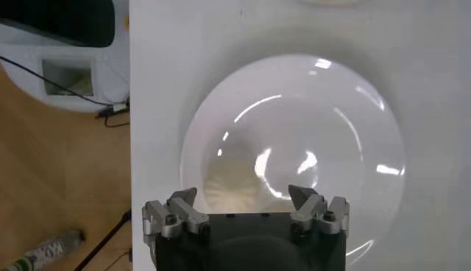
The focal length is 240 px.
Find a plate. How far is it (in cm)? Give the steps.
Location: (293, 124)
Edges: (197, 111), (403, 185)
Span in the image = sqrt((403 - 197)^2 + (185 - 111)^2) = 219 px
Actual span ≈ 31.1 cm
Depth = focal length * actual span / span in the image = 240 * 31.1 / 219 = 34.1 cm
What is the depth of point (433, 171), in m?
0.367
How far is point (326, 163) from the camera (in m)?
0.359
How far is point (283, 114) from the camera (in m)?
0.351
